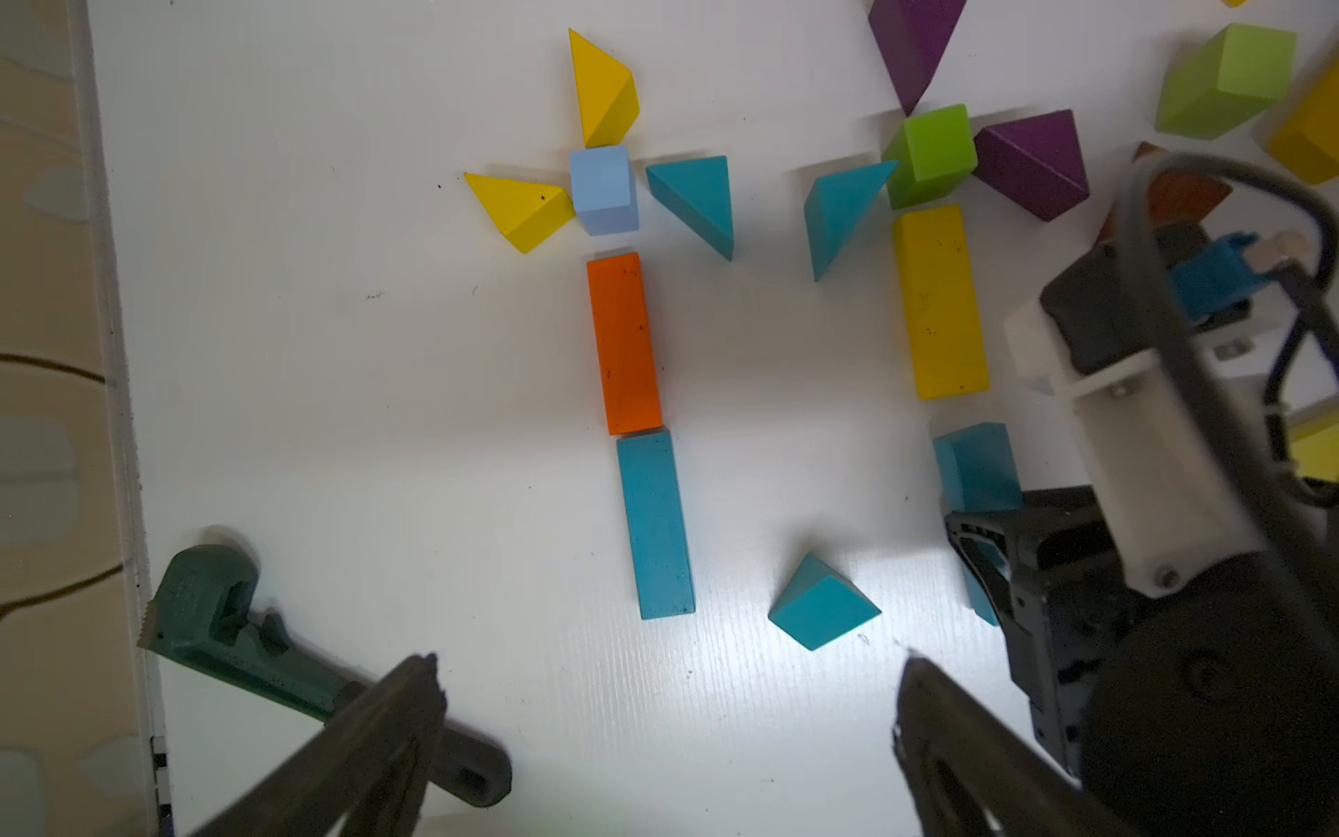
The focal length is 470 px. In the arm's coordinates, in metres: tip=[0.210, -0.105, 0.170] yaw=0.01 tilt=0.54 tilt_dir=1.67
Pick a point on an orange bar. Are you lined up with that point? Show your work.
Orange bar: pixel (616, 274)
Where the gripper would land: (683, 541)
Gap right in the image ~ -0.035 m
Gap up in the image ~ 0.132 m
Image right, in the arm's axes = (cos(yaw), sin(yaw)) = (cos(0.01), sin(0.01)) = (1.000, 0.010)
Image up, in the arm's axes = (-sin(yaw), cos(yaw)) = (-0.010, 1.000)
Move = gap right * image right + gap up * image up = -0.035 * (1.000, 0.010) + 0.132 * (-0.010, 1.000) = (-0.036, 0.132) m
Goal = tip + move = (0.210, -0.105) + (-0.036, 0.132) = (0.174, 0.027) m
Distance to move = sqrt((-0.036)**2 + 0.132**2) = 0.137 m
Lined up (within 0.02 m)? 0.137 >= 0.02, so no
